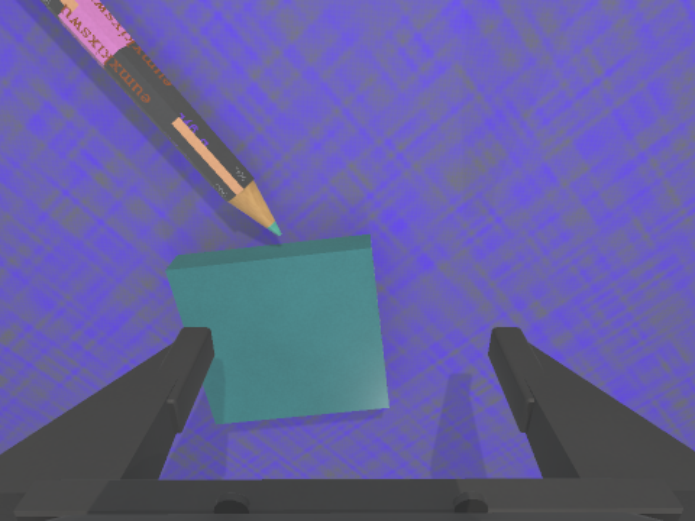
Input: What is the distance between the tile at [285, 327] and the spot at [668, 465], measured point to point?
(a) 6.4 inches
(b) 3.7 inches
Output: b
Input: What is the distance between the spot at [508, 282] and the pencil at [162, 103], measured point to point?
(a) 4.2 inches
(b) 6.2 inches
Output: a
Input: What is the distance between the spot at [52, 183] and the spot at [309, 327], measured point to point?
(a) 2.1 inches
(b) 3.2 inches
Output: b
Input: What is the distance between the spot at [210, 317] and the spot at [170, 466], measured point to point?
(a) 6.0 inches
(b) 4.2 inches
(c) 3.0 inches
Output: c
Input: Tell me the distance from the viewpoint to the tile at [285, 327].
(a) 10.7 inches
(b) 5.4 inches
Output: b
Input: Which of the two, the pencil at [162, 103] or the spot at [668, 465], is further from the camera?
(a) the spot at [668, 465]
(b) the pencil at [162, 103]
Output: b
